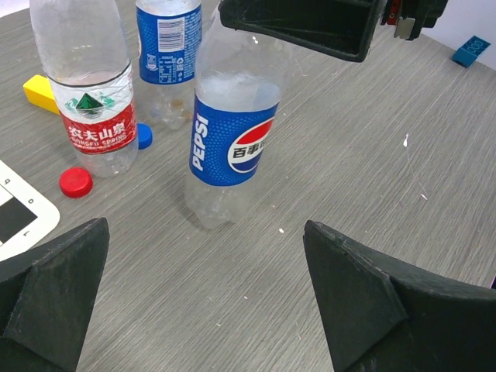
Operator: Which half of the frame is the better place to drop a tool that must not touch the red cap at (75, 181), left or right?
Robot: Right.
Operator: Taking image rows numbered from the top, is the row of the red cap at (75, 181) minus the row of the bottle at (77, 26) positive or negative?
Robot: Positive.
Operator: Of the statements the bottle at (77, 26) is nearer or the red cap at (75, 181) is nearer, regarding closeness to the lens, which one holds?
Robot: The bottle is nearer.
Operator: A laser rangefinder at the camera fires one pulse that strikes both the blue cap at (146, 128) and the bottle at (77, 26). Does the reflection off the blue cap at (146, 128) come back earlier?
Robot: No.
